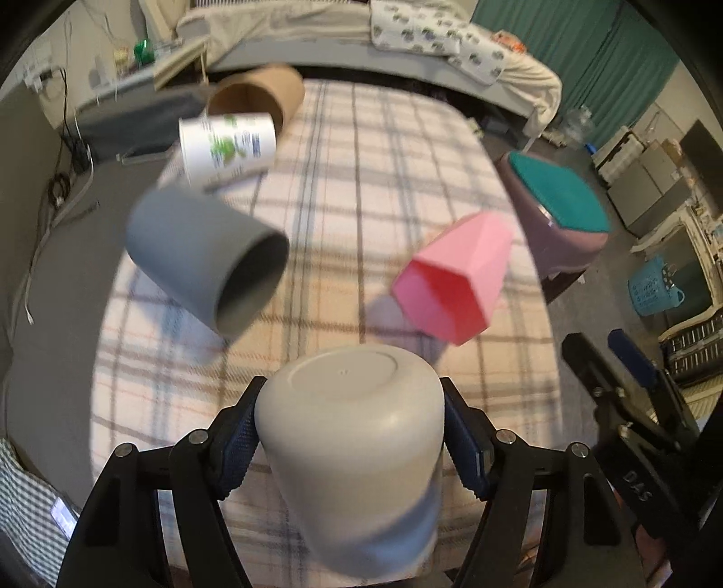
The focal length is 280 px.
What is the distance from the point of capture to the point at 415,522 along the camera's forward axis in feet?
0.26

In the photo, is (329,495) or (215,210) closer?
(329,495)

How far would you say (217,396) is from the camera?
159 mm

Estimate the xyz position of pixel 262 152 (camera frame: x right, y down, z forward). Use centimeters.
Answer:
(-7.5, -13.4, 20.1)

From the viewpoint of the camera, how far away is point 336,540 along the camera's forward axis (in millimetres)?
77

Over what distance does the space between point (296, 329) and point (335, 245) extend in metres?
0.07

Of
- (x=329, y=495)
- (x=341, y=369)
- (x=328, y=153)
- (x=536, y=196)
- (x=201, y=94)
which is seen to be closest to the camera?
(x=329, y=495)

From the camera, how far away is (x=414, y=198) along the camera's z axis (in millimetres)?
247

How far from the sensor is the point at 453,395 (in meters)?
0.09

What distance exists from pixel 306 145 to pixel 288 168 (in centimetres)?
4.4

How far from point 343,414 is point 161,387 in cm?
15.1

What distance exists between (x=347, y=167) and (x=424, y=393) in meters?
0.24

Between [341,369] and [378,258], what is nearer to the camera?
[341,369]

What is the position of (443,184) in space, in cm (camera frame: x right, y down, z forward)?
(9.9, -13.4, 26.4)

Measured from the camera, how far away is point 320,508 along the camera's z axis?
0.07 meters

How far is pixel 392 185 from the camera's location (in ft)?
0.82

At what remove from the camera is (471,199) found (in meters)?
0.26

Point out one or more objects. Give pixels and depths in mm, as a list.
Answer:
- white cup (353, 434): 70 mm
